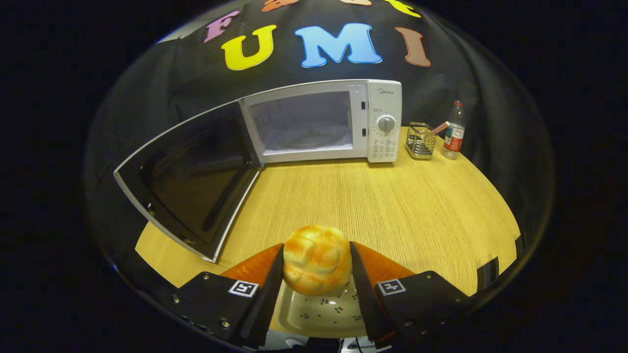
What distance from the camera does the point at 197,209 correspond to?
0.213 metres

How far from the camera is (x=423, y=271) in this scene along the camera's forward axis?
0.168 m

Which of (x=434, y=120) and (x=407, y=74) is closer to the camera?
(x=407, y=74)

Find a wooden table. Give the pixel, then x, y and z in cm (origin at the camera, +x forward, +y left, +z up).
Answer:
[393, 211], at (27.6, -14.1, -6.2)

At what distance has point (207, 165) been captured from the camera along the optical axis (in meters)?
0.248

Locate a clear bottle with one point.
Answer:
(454, 131)

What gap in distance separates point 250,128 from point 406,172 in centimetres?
42.7

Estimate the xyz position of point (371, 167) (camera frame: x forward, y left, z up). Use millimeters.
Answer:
(395, -137, 46)

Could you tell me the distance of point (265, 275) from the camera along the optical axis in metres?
0.084

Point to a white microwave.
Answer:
(324, 122)

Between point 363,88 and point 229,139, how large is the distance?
32.6 centimetres

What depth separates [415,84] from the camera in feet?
1.577

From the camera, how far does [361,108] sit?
32.3cm

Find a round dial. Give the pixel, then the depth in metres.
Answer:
[386, 123], 0.305 metres

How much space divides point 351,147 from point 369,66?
48.2 cm

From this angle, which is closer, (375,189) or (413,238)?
(413,238)

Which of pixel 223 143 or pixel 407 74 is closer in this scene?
pixel 223 143

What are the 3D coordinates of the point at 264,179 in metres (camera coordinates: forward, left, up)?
(0.412, 0.145, 0.011)

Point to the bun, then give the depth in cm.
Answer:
(317, 259), 10.8 cm

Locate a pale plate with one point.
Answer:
(318, 313)

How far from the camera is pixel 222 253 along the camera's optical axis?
0.778ft

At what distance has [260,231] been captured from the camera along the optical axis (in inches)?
10.89

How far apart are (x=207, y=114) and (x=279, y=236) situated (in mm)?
296
